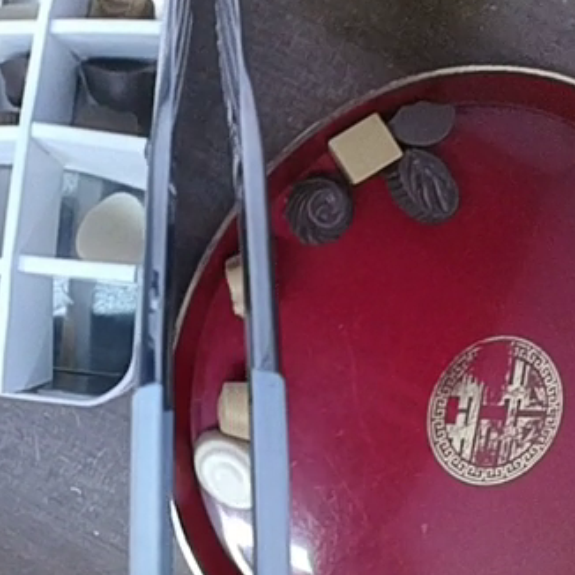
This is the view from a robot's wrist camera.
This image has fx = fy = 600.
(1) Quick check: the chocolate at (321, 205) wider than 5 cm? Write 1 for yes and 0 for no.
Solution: 0
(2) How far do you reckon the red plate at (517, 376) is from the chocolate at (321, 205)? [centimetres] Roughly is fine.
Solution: ~12 cm
